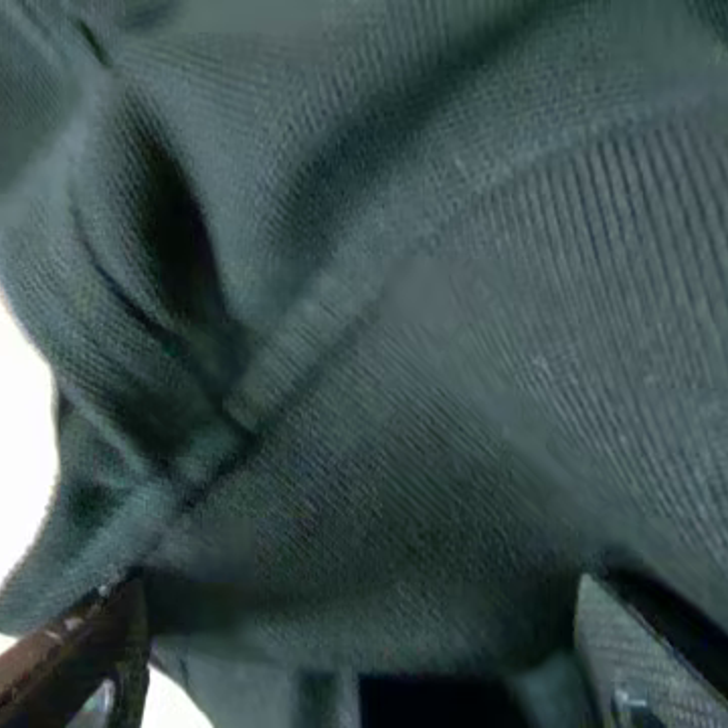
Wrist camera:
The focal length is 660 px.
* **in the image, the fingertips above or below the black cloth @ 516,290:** Below
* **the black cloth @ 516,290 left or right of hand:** Right
